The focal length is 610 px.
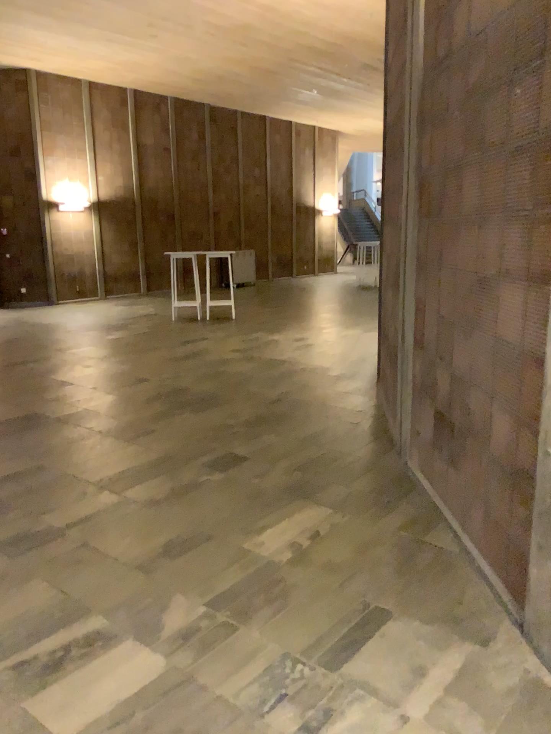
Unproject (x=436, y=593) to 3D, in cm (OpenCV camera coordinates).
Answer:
(67, 96, 256)

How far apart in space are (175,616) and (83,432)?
8.03ft

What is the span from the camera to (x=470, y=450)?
2.81 m

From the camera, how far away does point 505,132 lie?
92.3 inches

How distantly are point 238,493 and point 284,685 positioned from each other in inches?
61.2

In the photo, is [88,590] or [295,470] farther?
[295,470]

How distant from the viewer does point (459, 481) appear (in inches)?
116

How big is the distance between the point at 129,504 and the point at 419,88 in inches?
114

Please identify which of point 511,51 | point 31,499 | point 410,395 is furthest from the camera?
point 410,395

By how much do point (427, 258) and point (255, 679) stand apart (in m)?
2.35

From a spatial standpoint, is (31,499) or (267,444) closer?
(31,499)

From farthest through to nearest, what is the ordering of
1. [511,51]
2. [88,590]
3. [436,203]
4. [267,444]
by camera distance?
[267,444] > [436,203] > [88,590] > [511,51]

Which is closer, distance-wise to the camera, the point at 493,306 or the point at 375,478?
the point at 493,306

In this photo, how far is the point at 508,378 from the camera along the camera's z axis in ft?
7.78

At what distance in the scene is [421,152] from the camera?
3.48 m

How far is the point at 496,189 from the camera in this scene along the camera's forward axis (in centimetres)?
244

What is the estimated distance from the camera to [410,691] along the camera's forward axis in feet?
6.67

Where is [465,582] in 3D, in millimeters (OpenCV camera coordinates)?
(816, 942, 2631)

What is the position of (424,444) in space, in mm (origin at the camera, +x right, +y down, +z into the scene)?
(865, 465, 3547)

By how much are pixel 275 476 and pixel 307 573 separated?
3.62 ft

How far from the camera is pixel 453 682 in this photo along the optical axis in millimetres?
2064

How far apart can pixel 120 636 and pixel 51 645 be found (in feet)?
0.83

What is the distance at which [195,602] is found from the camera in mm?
2539
